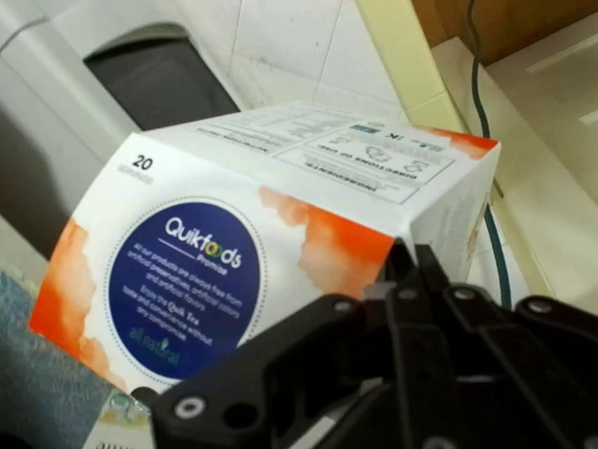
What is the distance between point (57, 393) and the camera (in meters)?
0.341

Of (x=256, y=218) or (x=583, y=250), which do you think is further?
(x=583, y=250)

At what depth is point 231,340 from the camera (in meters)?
0.165

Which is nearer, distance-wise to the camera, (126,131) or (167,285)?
(167,285)

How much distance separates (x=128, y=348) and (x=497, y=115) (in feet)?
2.718

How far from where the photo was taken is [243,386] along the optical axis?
0.302 ft

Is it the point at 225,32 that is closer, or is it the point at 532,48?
the point at 225,32

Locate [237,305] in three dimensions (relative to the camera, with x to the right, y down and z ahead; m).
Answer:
(-0.022, 0.029, 0.167)

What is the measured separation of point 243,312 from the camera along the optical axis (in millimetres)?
165

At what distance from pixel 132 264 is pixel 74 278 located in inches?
1.04

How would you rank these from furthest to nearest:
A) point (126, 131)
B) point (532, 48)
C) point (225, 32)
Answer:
1. point (532, 48)
2. point (225, 32)
3. point (126, 131)

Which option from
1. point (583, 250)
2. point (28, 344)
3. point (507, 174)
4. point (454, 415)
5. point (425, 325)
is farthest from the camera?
point (507, 174)

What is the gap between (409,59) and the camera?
0.532 meters

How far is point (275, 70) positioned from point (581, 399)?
536 millimetres

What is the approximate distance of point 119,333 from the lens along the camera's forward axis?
0.585 feet

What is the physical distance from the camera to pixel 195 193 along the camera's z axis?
0.184m

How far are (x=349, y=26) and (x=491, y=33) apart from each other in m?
1.043

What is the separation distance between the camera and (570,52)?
117.9cm

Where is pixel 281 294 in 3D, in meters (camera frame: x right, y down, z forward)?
(-0.006, 0.025, 0.163)

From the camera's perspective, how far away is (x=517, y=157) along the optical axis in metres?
0.694

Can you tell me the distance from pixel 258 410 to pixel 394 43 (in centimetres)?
51.4

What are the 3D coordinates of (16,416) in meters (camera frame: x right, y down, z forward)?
(-0.214, 0.146, 0.360)

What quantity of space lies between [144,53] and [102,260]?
0.294 meters
